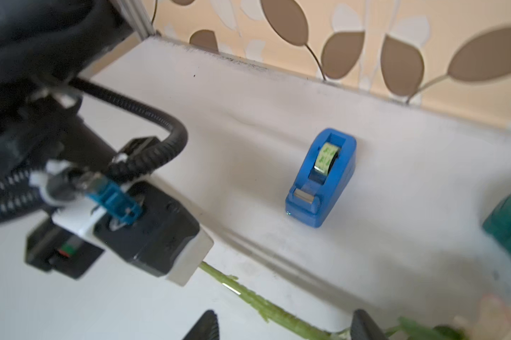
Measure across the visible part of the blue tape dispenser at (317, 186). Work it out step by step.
Actual size ≈ 12.1 cm
Edge pixels: (300, 221), (344, 133)
Size in the image = √((344 - 300)² + (221 - 133)²) = 98 px
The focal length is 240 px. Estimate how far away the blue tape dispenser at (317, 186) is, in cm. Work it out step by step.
Distance from the camera = focal length · actual size / size in the image = 240 · 12.1 / 98 = 29.6 cm
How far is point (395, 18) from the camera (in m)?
0.349
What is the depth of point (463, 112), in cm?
38.8
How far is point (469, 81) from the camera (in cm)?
35.5
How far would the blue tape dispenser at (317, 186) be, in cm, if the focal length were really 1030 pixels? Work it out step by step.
Distance from the camera = focal length · actual size / size in the image = 1030 · 12.1 / 98 = 127.2 cm
